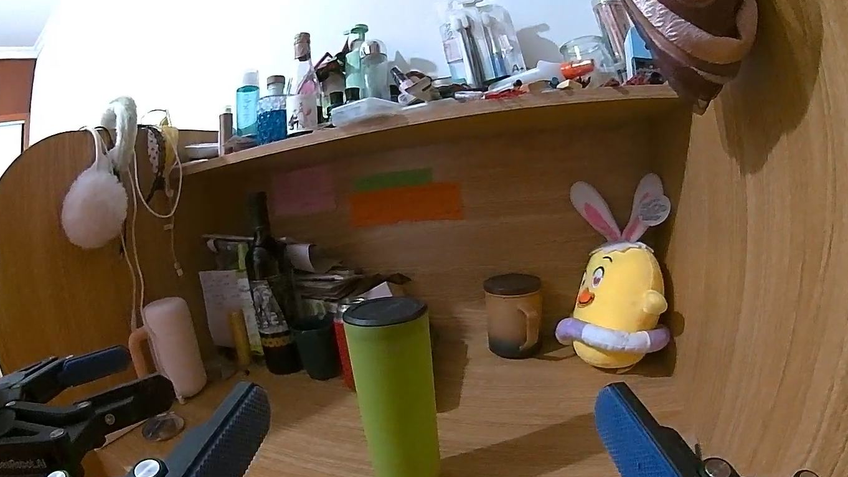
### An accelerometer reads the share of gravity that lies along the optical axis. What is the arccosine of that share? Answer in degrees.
Approximately 83 degrees.

